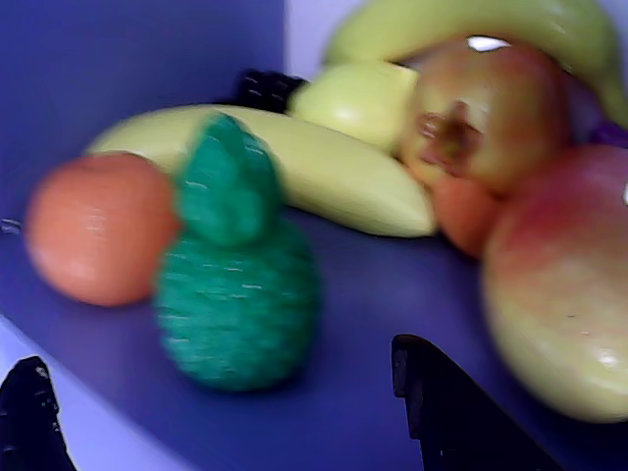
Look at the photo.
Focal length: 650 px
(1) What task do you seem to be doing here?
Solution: You seem to be reaching in to pick up a toy fruit from among several.
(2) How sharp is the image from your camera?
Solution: The image is rather soft and blurry.
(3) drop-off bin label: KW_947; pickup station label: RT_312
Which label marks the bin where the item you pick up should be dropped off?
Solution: The drop-off bin label is KW_947.
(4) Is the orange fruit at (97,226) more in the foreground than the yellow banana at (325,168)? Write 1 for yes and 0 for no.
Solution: 1
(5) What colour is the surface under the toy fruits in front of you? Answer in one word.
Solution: Blue
